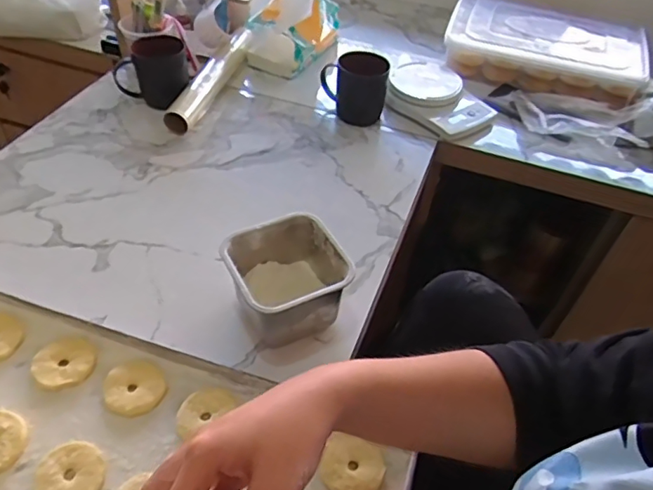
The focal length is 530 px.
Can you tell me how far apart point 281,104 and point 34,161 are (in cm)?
39.4

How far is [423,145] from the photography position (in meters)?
0.84

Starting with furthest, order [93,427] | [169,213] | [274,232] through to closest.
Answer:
[169,213], [274,232], [93,427]

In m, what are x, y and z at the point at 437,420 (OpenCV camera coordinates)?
(0.074, 0.118, 0.350)

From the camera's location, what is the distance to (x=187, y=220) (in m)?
0.71

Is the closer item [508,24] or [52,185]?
[52,185]

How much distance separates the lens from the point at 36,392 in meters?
0.52

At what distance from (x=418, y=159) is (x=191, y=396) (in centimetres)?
48.6

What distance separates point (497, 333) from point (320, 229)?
0.22 meters

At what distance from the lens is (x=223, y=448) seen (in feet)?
0.94

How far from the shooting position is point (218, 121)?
2.843ft

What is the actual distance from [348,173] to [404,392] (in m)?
0.49

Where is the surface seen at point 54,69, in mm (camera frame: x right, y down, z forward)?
(-567, -365, 1117)

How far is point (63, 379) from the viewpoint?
528mm

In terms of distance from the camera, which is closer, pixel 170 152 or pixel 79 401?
pixel 79 401

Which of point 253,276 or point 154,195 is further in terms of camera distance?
point 154,195

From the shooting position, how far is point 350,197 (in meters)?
0.76

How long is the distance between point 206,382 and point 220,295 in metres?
0.11

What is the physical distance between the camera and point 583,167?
2.597 ft

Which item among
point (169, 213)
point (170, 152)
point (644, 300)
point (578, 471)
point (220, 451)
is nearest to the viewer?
point (578, 471)

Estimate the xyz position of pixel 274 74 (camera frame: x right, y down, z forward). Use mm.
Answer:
(-94, -313, 978)

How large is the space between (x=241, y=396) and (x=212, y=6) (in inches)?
28.94

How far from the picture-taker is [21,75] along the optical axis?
3.760ft
